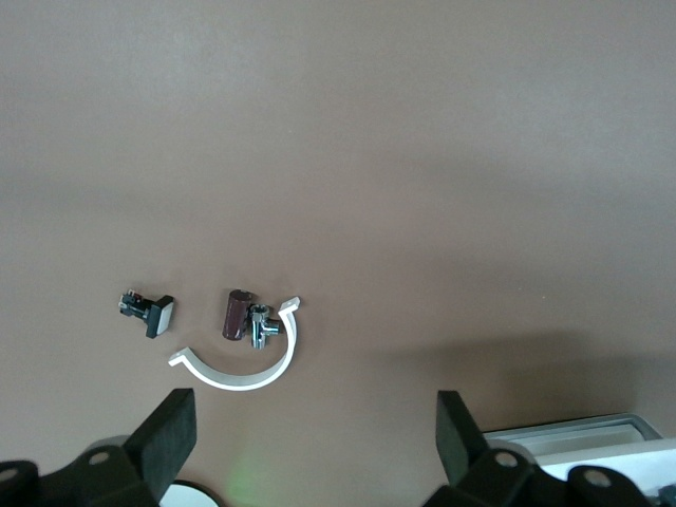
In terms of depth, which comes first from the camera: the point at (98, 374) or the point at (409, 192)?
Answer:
The point at (409, 192).
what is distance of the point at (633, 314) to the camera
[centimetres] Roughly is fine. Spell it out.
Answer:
Fifty-five centimetres.
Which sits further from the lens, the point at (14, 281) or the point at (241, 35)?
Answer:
The point at (14, 281).
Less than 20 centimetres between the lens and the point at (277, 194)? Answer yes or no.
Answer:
No.
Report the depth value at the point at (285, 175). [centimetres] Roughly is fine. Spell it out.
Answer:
Forty-nine centimetres.
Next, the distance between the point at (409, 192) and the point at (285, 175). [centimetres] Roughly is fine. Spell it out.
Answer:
Fifteen centimetres.
